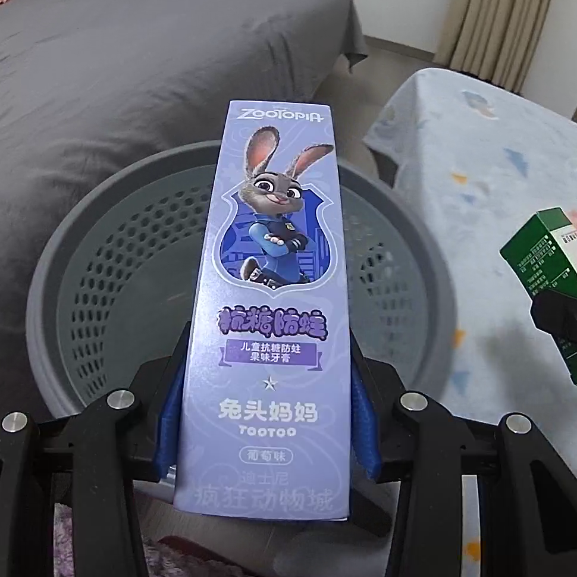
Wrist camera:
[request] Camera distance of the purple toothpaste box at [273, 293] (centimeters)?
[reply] Somewhere near 10.1cm.
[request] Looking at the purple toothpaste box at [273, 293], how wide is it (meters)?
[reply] Something like 0.043m.
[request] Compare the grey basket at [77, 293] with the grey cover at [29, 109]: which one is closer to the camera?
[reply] It looks like the grey basket is nearer.
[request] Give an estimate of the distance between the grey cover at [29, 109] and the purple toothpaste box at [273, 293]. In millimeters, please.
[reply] Looks like 373mm.
